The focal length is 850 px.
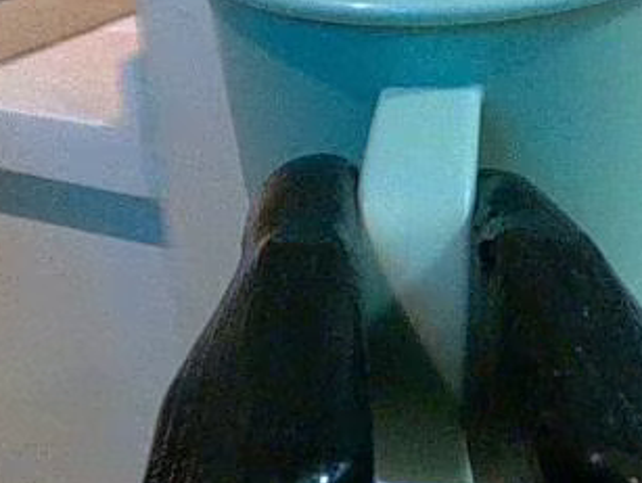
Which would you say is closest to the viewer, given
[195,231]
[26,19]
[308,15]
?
[308,15]

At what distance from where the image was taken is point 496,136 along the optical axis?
10.4 cm

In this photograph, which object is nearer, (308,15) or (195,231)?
(308,15)

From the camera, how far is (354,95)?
10.6 cm

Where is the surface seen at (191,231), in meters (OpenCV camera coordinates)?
(-0.060, -0.005, 0.396)

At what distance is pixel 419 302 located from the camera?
85 mm

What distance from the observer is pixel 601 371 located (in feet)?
0.208

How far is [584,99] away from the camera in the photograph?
0.339ft

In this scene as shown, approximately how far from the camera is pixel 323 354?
2.55 inches

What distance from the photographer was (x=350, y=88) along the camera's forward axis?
0.105 m

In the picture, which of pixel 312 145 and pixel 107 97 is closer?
pixel 312 145

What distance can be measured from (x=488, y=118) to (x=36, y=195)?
38.9cm

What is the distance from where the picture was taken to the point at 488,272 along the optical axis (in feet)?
0.247

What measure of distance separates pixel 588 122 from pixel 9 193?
0.409m

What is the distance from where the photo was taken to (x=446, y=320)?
8.5cm

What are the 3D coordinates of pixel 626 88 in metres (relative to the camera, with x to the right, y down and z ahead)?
(0.039, -0.019, 0.106)

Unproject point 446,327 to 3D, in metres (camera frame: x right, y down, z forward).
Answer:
(0.012, 0.008, 0.086)

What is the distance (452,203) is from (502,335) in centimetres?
1.6

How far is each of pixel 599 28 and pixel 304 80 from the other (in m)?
0.037

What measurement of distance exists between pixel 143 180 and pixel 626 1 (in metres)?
0.324

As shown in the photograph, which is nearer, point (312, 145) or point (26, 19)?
point (312, 145)

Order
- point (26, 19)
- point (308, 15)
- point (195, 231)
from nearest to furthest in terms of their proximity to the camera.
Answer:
point (308, 15), point (195, 231), point (26, 19)

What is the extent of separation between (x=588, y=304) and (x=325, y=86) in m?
0.051
